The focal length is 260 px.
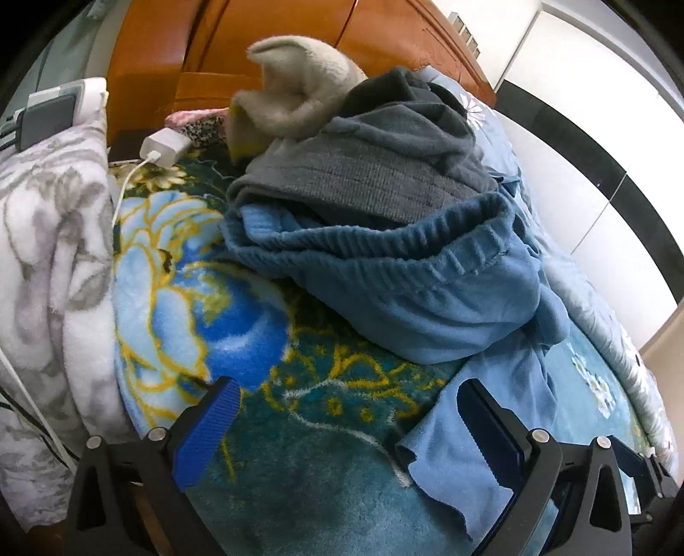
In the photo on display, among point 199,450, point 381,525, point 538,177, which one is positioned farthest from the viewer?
point 538,177

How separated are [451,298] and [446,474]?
99 millimetres

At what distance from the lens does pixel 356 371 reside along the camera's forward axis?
0.146m

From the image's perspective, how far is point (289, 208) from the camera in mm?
140

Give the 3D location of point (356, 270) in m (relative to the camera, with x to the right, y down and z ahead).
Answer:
(0.004, -0.013, 0.110)

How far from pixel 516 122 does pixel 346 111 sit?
1.772 m

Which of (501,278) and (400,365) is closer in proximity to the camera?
(501,278)

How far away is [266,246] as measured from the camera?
0.128m

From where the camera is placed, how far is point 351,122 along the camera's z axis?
0.115 meters

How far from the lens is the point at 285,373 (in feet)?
0.421

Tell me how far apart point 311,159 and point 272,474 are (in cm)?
15.3

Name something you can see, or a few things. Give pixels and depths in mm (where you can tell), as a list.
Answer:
- grey knit garment (364, 175): 120 mm
- white floral blanket (43, 257)
- white charger (165, 148): 190 mm
- teal flowered blanket (299, 471): 98 mm
- phone (43, 122)
- wooden headboard (232, 41)

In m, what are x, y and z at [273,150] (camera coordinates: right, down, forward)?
(-0.064, -0.133, 0.200)

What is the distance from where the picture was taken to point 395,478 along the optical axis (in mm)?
109

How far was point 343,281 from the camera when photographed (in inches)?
4.95

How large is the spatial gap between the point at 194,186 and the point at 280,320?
0.170 metres

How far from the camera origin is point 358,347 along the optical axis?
158 millimetres

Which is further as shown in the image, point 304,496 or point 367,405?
point 367,405
